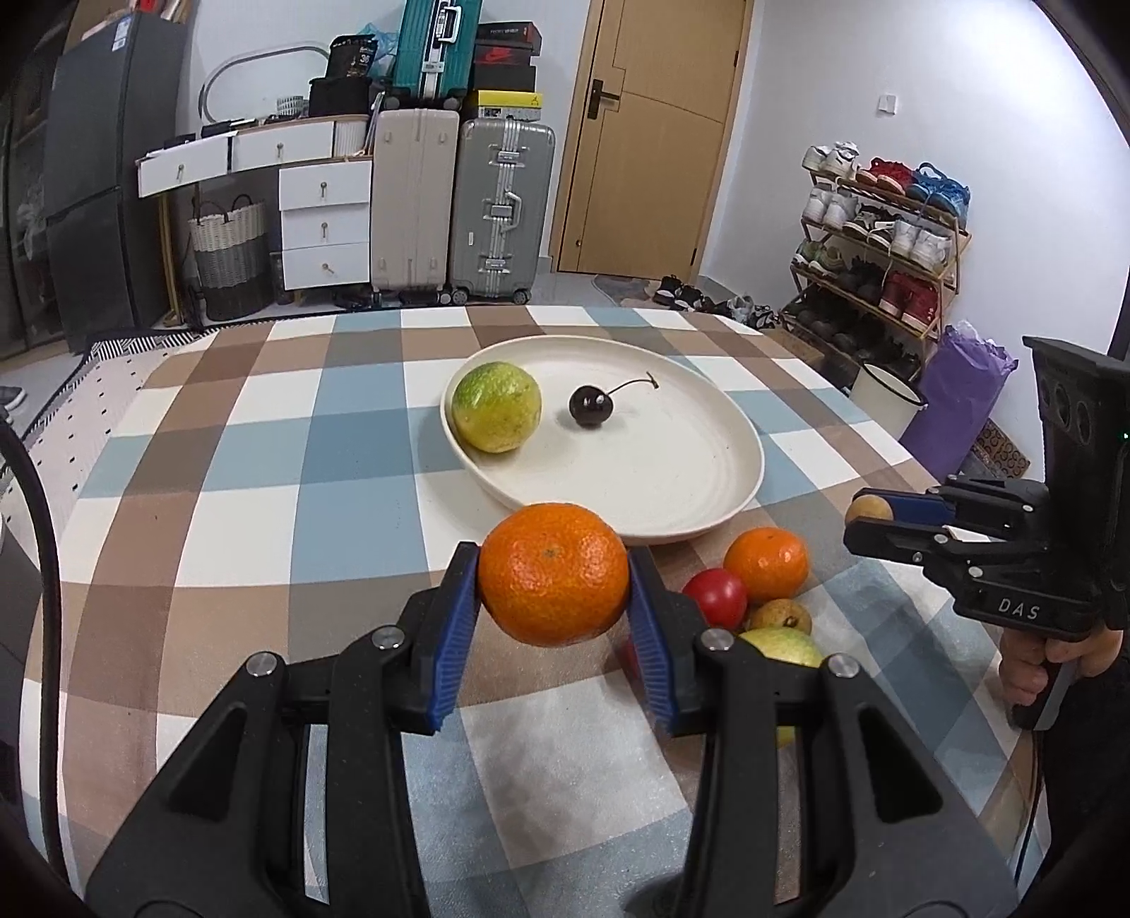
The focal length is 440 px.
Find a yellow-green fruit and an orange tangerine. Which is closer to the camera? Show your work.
Yellow-green fruit: pixel (496, 407), depth: about 21.3 cm
Orange tangerine: pixel (555, 594), depth: about 9.9 cm
Compare the depths: 9.9 < 21.3
Answer: orange tangerine
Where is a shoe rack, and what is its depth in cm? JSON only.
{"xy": [883, 241], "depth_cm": 102.0}
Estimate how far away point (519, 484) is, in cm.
23.0
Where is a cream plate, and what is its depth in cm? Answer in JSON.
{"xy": [636, 488], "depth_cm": 24.4}
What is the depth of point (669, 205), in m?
2.091
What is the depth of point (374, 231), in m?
1.363
